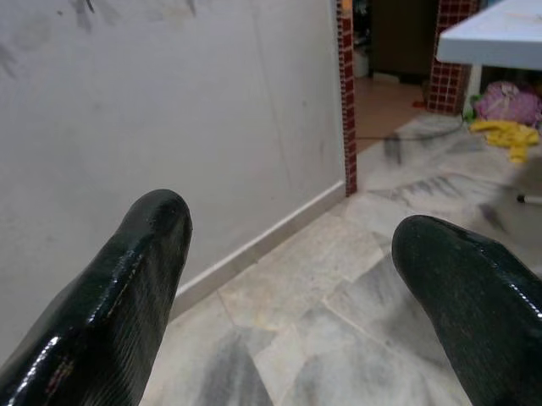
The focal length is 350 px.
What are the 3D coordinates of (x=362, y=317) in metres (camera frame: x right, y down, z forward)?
(0.266, 0.334, 0.984)

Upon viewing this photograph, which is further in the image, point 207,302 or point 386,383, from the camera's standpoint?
point 207,302

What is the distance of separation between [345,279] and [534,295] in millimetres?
1083

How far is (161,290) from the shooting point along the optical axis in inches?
3.11

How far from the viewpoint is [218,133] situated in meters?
0.964

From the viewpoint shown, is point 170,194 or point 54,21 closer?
point 170,194

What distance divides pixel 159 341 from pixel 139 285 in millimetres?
23

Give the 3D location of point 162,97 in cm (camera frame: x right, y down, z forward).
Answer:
(-26.9, -25.9, 84.8)

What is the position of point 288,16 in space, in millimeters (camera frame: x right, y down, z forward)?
(50, -532, 974)

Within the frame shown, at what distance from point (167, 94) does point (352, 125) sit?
707 mm

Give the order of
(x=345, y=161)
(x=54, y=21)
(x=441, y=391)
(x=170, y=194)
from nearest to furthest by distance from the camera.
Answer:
(x=170, y=194) → (x=54, y=21) → (x=441, y=391) → (x=345, y=161)

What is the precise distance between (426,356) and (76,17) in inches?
44.22

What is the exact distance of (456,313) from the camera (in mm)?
76

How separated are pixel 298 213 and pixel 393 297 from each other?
446mm

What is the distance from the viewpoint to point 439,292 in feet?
0.273

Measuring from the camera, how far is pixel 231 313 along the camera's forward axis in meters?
1.071

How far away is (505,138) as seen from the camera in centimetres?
150.3

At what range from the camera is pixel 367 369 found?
2.872ft

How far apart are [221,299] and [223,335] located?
138 millimetres

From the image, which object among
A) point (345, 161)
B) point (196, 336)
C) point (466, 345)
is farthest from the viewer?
point (345, 161)

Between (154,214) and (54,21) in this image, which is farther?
(54,21)

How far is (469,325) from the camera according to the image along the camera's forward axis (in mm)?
72

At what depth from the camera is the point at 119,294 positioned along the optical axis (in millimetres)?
60
